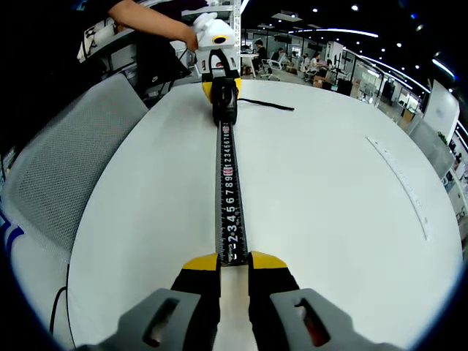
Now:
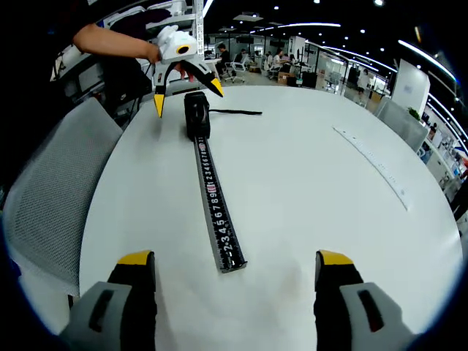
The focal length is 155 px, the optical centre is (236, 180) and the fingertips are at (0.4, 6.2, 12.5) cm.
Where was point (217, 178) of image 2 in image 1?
[236, 161]
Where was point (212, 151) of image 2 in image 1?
[235, 138]
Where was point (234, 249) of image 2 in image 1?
[239, 242]
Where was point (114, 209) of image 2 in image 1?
[124, 183]
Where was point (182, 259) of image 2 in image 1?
[182, 243]
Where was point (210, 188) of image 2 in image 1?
[227, 171]
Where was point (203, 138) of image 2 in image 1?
[228, 124]
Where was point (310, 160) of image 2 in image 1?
[339, 166]
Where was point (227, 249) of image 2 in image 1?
[232, 240]
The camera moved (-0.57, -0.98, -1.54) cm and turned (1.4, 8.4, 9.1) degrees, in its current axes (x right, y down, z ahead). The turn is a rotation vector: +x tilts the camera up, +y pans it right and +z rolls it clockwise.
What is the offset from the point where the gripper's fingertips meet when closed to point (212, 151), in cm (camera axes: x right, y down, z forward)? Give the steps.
Match in image 1: (235, 138)
Lens distortion: small
With the camera's turn undone = (235, 138) rotated by (-1.4, -8.4, -9.1) degrees = (206, 144)
Parallax in y = 144 - 151 = -7 px, too small to triangulate
Depth by eye ≈ 26.4 cm
Right of the camera ≈ -4.3 cm
Down from the camera ≈ -5.1 cm
From the fingertips = (right, down, depth) - fingertips = (-4.3, -5.1, 26.4) - (0.4, 6.2, 12.5) = (-4.7, -11.3, 13.9) cm
Between the fingers? no
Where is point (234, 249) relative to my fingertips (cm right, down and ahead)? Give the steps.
Match in image 1: (239, 242)
Lens distortion: small
With the camera's turn undone = (239, 242) rotated by (-1.4, -8.4, -9.1) degrees = (226, 247)
Parallax in x = 226 - 234 = -8 px, too small to triangulate
Depth by eye ≈ 13.7 cm
Right of the camera ≈ -0.3 cm
Down from the camera ≈ 6.5 cm
From the fingertips = (right, down, depth) - fingertips = (-0.3, 6.5, 13.7) - (0.4, 6.2, 12.5) = (-0.7, 0.3, 1.2) cm
Between the fingers? maybe
